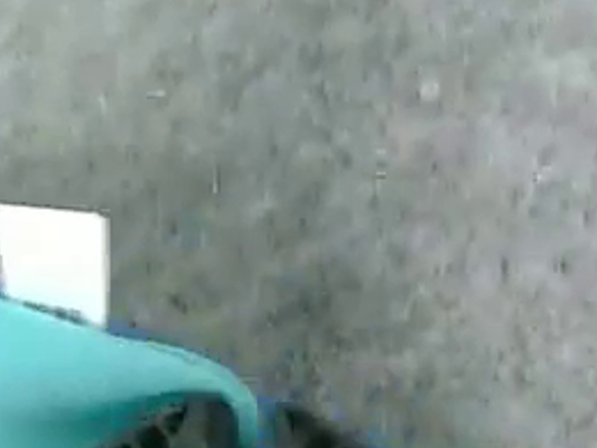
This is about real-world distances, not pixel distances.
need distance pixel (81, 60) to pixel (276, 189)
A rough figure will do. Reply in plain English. roughly 0.06 meters
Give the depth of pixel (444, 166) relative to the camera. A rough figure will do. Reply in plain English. The camera is 0.27 meters from pixel (444, 166).
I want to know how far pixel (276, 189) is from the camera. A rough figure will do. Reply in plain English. Maybe 0.26 meters.
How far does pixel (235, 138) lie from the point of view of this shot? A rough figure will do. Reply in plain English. I'd say 0.27 meters.
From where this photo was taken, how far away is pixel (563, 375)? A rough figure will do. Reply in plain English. Around 0.25 meters.
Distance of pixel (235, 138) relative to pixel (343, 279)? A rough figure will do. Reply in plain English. Close to 0.05 meters.
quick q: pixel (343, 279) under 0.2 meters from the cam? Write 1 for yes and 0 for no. 0
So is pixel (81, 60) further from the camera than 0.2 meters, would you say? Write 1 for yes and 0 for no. 1
